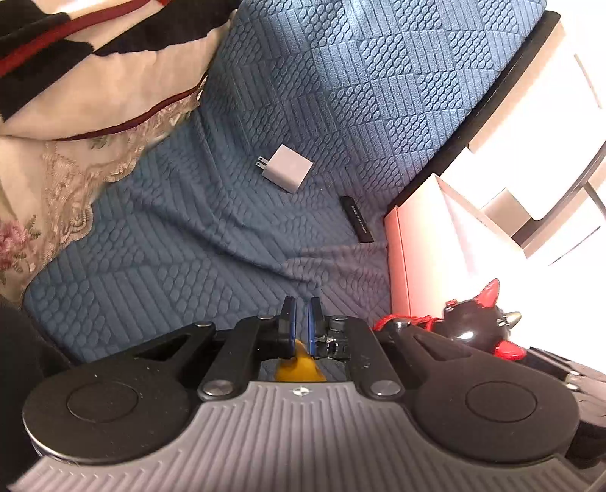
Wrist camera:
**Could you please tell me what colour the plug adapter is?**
The plug adapter is white.

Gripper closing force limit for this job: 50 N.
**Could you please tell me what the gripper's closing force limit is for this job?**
50 N

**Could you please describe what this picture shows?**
A two-jawed gripper is held over a blue quilted cover with a white plug adapter and a small black object on it, beside a patterned cloth, a pink box-like object and a shiny black and red item.

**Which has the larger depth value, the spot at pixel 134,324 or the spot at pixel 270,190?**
The spot at pixel 270,190

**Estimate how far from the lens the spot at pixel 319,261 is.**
322 millimetres

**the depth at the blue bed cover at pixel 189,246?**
261 millimetres

